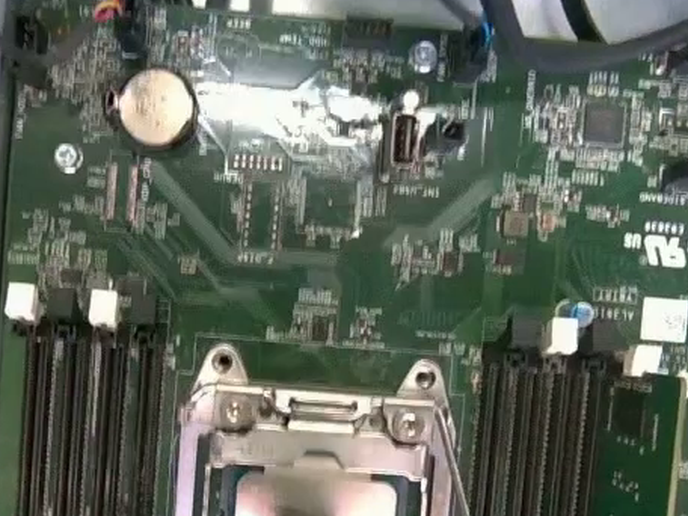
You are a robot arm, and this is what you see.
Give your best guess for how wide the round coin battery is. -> 0.022 m
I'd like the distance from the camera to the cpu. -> 0.161 m
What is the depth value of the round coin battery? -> 0.159 m
